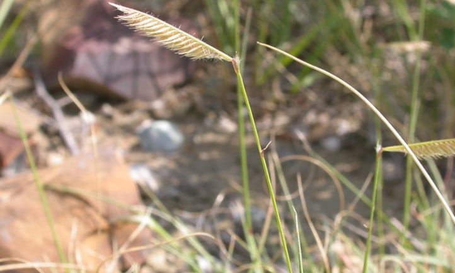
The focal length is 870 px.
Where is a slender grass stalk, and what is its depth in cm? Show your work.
Pixel: (200, 52)
Endpoints: (111, 3), (291, 272)
Span in the image = sqrt((291 - 111)^2 + (272 - 3)^2) = 324 px
True span: about 6.3 cm
Depth = focal length * true span / span in the image = 870 * 6.3 / 324 = 16.9 cm
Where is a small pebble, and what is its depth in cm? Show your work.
Pixel: (160, 137)
Endpoints: (138, 133), (183, 140)
Span in the image = sqrt((183 - 138)^2 + (140 - 133)^2) = 46 px
True span: about 2.4 cm
Depth = focal length * true span / span in the image = 870 * 2.4 / 46 = 45.4 cm
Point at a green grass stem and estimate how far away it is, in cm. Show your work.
Pixel: (38, 184)
Endpoints: (9, 96), (63, 262)
Span in the image = sqrt((63 - 9)^2 + (262 - 96)^2) = 175 px
True span: about 5.5 cm
Depth = focal length * true span / span in the image = 870 * 5.5 / 175 = 27.3 cm
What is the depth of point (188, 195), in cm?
40.1
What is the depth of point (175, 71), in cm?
53.4
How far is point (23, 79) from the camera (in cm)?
53.9
